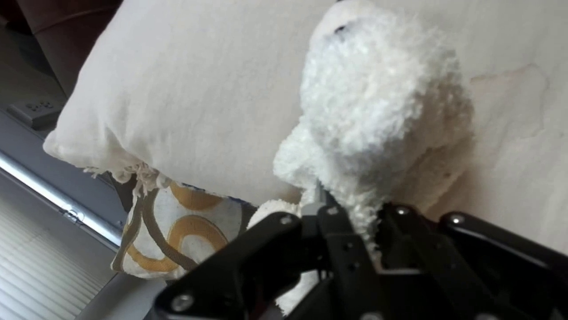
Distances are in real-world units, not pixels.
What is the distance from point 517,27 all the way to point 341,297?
0.20 meters

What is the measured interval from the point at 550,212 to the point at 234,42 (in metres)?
0.22

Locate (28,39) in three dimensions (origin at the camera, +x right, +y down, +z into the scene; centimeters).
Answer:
(-47.8, -22.6, 60.5)

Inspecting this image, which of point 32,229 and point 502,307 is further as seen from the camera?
point 32,229

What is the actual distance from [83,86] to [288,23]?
0.482ft

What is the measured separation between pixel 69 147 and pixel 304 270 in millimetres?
201

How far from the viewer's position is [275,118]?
0.20 m

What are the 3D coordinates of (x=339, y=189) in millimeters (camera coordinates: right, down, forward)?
(23, 12, 142)

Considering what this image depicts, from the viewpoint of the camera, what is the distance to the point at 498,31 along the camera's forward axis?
0.19 meters

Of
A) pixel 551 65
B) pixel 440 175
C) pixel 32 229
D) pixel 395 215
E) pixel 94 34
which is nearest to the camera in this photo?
pixel 395 215

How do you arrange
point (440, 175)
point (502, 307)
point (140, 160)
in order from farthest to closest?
point (140, 160) > point (440, 175) > point (502, 307)

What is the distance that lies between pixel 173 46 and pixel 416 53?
0.491ft

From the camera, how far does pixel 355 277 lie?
8.4 cm

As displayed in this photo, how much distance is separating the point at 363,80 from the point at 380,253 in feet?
0.23

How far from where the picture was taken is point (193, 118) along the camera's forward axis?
208 mm

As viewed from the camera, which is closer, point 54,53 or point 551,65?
point 551,65

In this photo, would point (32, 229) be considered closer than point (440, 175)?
No

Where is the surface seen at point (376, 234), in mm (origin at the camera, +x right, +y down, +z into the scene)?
(38, 31, 137)

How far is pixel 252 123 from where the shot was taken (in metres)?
0.20

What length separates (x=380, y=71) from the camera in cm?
12.2

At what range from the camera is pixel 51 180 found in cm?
73.8

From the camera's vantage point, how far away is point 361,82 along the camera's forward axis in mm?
125

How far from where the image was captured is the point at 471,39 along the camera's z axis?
0.19 m
